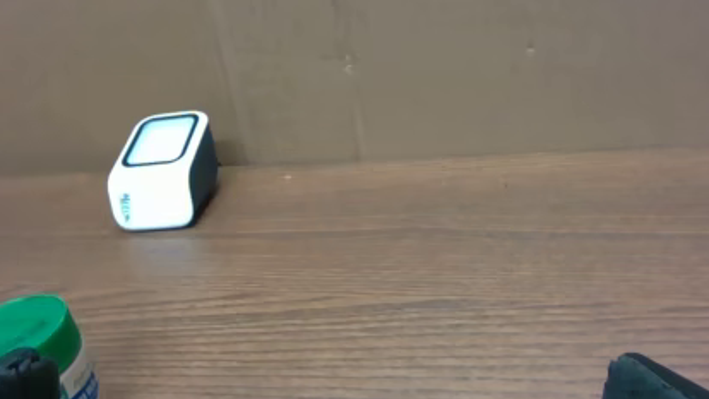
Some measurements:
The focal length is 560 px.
From where the picture was taken, the point at (x=381, y=235) is about 50.9 centimeters away.
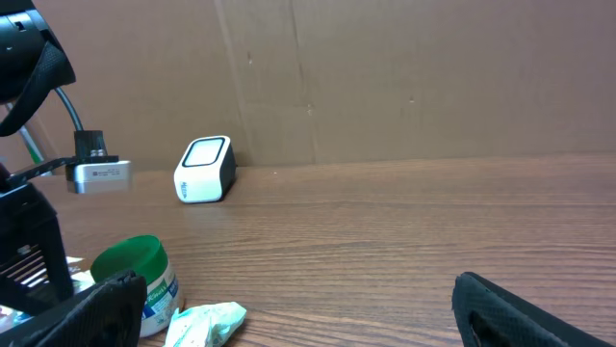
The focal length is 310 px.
From where the picture was taken, the point at (x=251, y=331) is about 30.9 centimeters away.
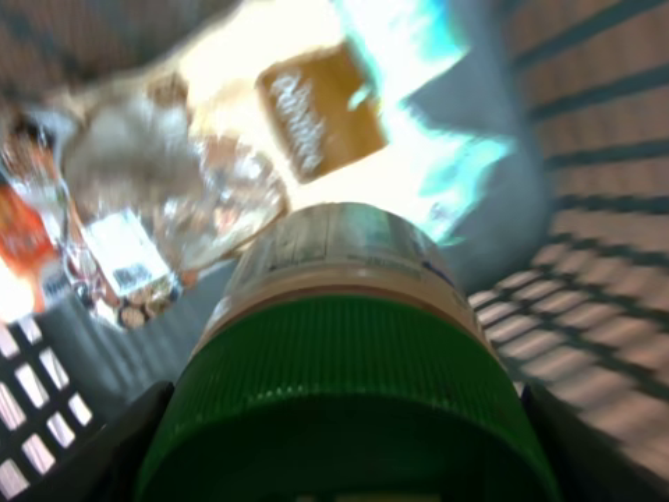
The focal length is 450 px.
From where the picture was taken, the point at (x=48, y=239) is about 27.8 centimeters away.
